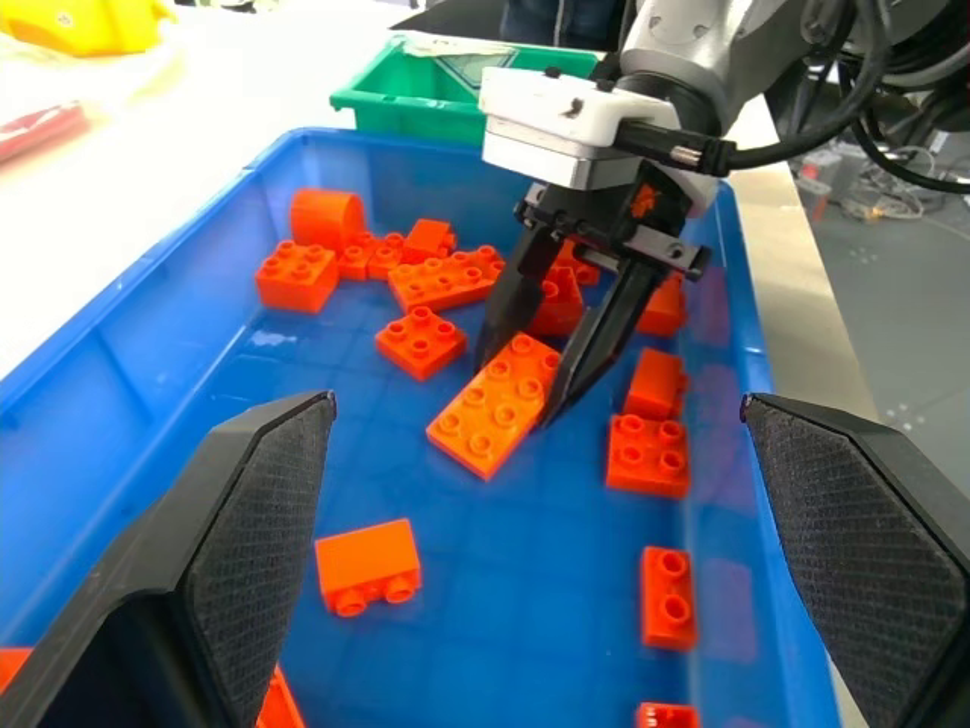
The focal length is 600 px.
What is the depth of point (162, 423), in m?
0.231
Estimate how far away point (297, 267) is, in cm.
28.6
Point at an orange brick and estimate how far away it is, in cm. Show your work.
Pixel: (493, 413)
Edge pixels: (473, 378), (530, 428)
Size in the image = √((530 − 473)² + (428 − 378)²) = 76 px
True size ≈ 3.2 cm
Distance = focal length × true size ÷ size in the image = 600 × 3.2 ÷ 76 = 25.3 cm
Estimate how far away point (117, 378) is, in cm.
20.7
